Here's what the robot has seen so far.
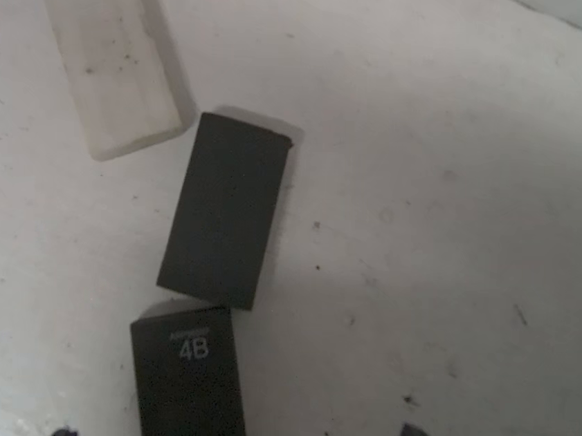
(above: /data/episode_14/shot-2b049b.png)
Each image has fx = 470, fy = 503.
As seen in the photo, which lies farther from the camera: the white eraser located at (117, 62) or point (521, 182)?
point (521, 182)
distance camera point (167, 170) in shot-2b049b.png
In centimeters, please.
12.7 cm
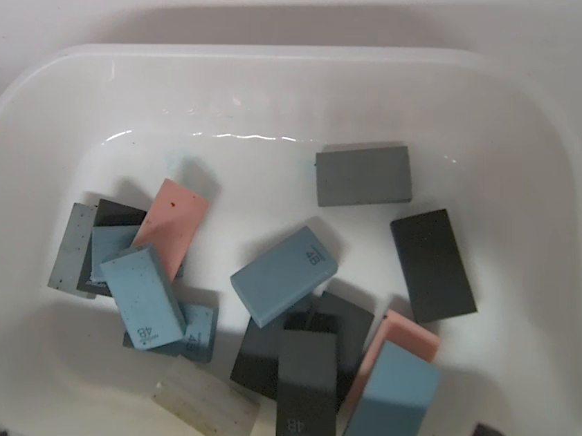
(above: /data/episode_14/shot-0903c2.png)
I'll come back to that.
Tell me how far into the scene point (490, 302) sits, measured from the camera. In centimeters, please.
22.6 cm
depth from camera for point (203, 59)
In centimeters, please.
20.1 cm
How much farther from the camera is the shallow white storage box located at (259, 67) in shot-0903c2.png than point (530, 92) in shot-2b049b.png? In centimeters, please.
5.3 cm
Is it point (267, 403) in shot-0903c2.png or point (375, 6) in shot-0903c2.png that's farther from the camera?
point (375, 6) in shot-0903c2.png
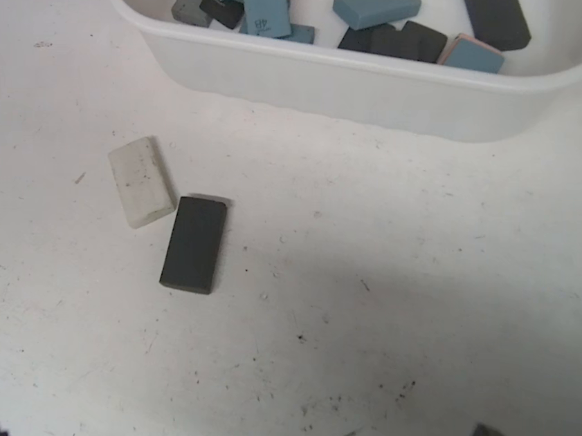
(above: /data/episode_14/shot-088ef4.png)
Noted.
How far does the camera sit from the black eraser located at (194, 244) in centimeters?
23.3 cm
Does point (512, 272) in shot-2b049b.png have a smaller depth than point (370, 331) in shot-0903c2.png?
yes
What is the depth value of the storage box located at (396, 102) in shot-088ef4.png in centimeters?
23.3 cm
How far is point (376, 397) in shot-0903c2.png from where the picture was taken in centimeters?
20.5 cm
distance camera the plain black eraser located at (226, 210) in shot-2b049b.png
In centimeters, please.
11.9 cm
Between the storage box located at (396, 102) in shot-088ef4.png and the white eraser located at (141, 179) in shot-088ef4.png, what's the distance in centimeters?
13.8 cm
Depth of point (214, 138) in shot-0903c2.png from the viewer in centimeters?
25.2 cm
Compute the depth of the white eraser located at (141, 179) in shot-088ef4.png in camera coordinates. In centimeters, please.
24.7 cm
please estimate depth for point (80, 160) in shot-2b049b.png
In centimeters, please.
12.3 cm
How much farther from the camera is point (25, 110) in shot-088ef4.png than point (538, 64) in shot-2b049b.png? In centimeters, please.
12.9 cm
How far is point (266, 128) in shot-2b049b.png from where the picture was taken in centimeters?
13.3 cm
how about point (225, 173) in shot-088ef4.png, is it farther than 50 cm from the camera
no
